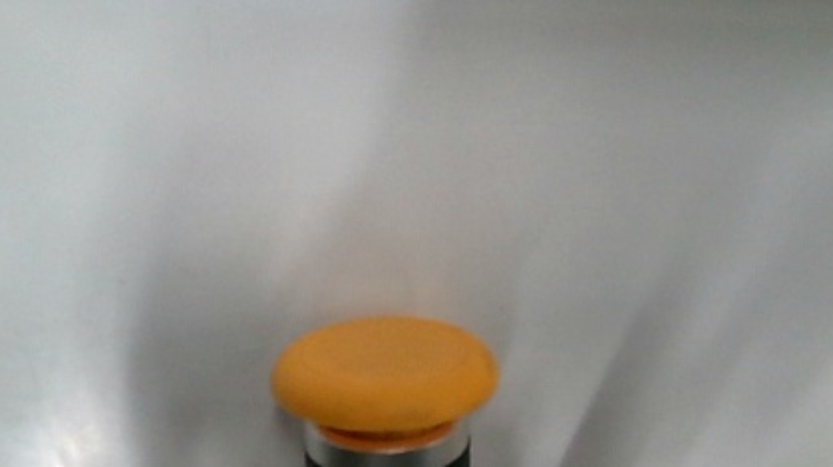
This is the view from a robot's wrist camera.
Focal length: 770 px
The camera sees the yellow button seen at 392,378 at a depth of 13.4 centimetres.
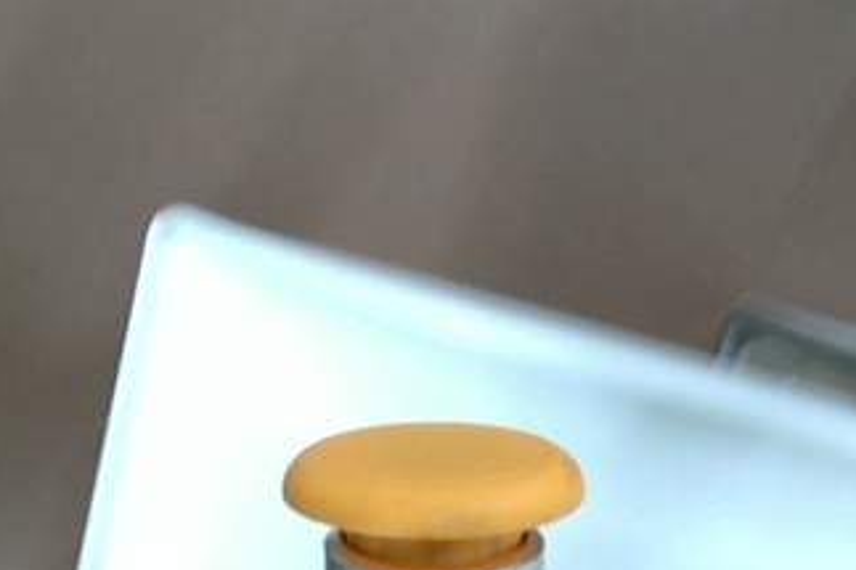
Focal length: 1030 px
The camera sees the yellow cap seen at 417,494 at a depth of 12.9 centimetres.
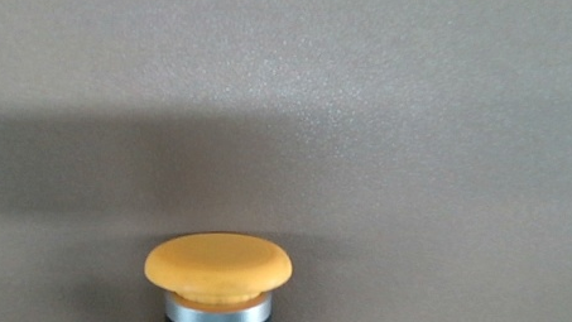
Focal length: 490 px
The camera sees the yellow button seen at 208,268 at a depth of 12.8 centimetres.
